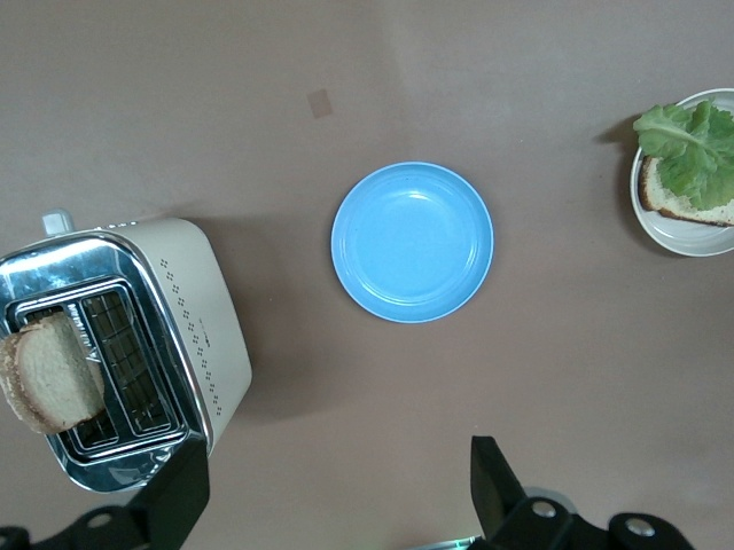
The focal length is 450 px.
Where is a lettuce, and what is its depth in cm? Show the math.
Pixel: (692, 140)
Endpoints: (681, 106), (692, 205)
Span in the image = √((692 − 681)² + (205 − 106)²) = 100 px
Actual span ≈ 12.1 cm
Depth = focal length × actual span / span in the image = 450 × 12.1 / 100 = 54.5 cm
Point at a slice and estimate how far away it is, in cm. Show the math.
Pixel: (54, 390)
Endpoints: (21, 331), (76, 423)
Span in the image = √((76 − 21)² + (423 − 331)²) = 107 px
Actual span ≈ 9.3 cm
Depth = focal length × actual span / span in the image = 450 × 9.3 / 107 = 39.1 cm
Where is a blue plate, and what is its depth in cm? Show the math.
Pixel: (411, 234)
Endpoints: (332, 242), (492, 242)
Span in the image = 492 − 332 = 160 px
Actual span ≈ 19.7 cm
Depth = focal length × actual span / span in the image = 450 × 19.7 / 160 = 55.4 cm
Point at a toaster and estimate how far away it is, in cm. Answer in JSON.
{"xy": [139, 285], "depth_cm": 38.6}
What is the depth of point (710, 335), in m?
0.60
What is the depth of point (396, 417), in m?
0.62
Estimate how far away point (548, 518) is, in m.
0.10
